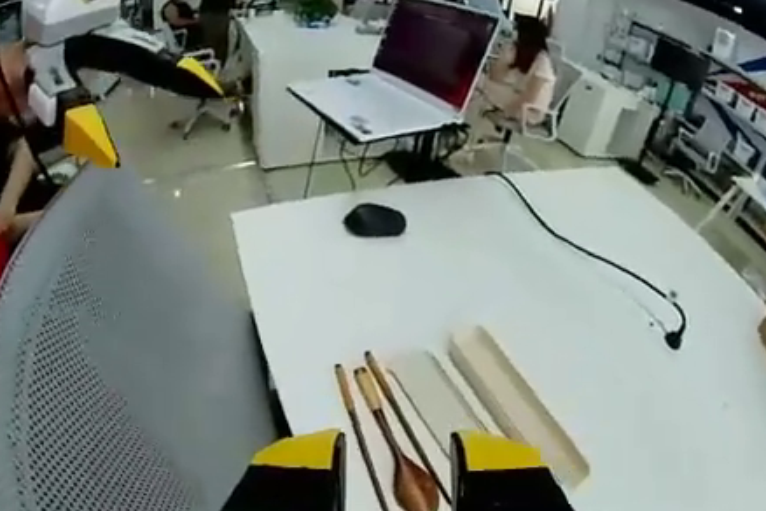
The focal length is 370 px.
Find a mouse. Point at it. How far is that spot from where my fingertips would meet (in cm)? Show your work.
Where the fingertips would meet: at (422, 420), depth ≈ 12.8 cm
Mouse: at (375, 221), depth ≈ 58.4 cm
Ahead = object depth - fingertip depth = 58.4 - 12.8 = 45.6 cm
Right of the fingertips ≈ -3.7 cm
Down from the fingertips ≈ -13.1 cm
Distance = sqrt(ahead^2 + right^2 + down^2) = sqrt(45.6^2 + (-3.7)^2 + (-13.1)^2) = 47.6 cm
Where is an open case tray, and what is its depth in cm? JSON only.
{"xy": [429, 392], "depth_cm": 39.7}
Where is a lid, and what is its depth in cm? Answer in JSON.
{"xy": [516, 405], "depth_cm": 38.5}
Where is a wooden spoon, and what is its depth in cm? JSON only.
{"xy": [401, 462], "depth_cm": 32.9}
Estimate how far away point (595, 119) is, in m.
3.032
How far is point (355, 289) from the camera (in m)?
0.499
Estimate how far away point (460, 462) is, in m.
0.088
